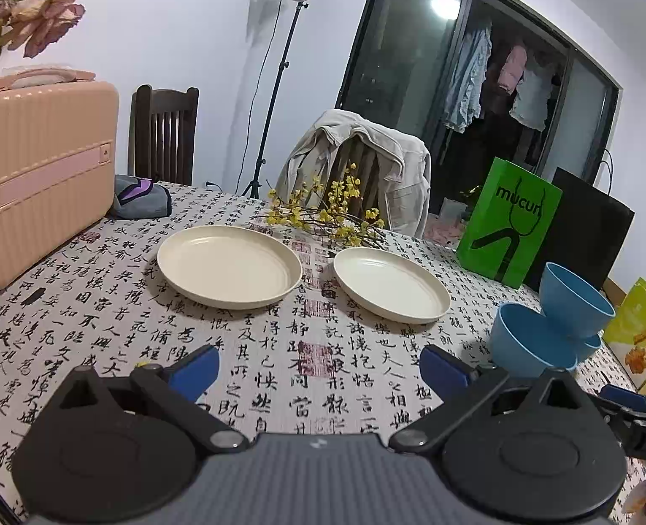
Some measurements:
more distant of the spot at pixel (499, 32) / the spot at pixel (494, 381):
The spot at pixel (499, 32)
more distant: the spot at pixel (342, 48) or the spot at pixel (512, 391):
The spot at pixel (342, 48)
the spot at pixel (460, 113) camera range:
2.306 meters
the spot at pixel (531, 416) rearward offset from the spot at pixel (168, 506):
0.021 meters
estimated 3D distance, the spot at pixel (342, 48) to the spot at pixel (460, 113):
1.259 meters
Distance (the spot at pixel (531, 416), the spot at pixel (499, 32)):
3.273 meters
